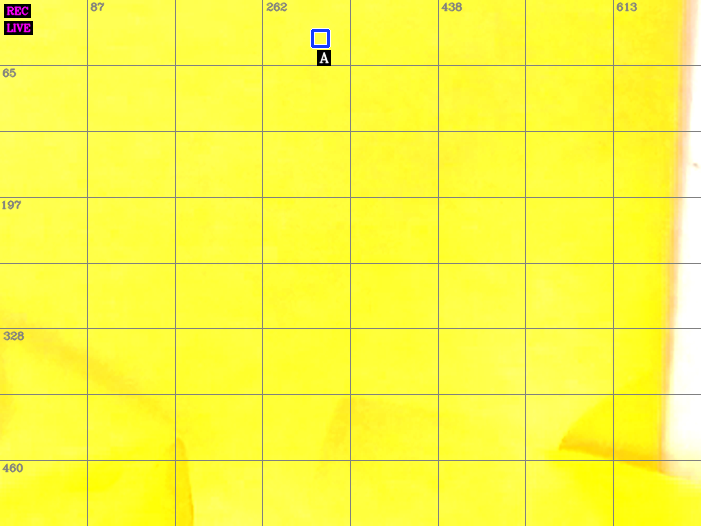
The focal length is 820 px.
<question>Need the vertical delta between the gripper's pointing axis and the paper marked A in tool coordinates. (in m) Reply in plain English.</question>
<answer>About 0.04 metres up.</answer>
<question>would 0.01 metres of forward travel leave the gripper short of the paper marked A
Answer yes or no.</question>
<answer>Yes.</answer>
